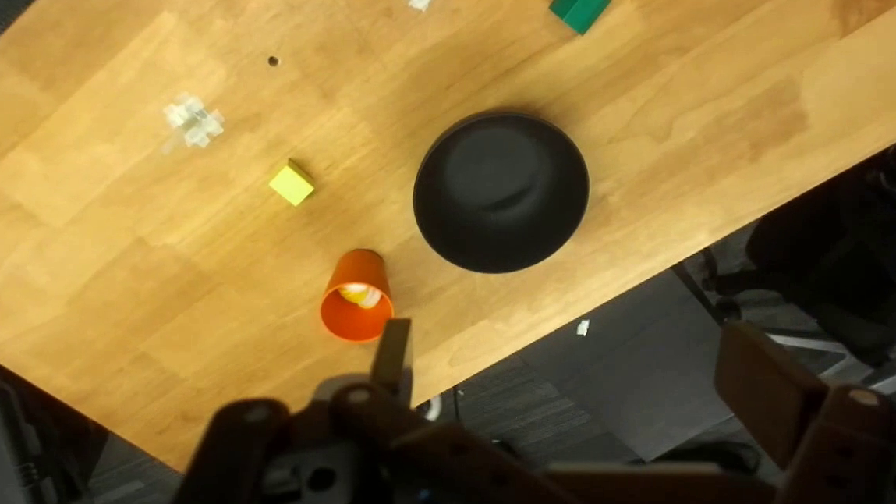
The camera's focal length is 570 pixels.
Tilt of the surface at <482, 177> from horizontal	1 degree
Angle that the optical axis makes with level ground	58 degrees
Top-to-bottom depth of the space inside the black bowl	55 millimeters
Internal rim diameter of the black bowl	156 millimeters
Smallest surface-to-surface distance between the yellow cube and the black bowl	103 millimeters
